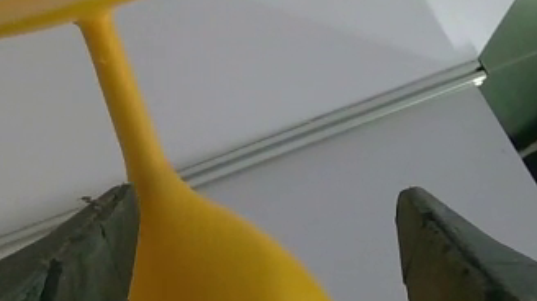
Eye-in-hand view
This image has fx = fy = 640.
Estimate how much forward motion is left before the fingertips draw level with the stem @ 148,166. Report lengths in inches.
0.3

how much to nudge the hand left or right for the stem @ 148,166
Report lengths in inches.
left by 1.1

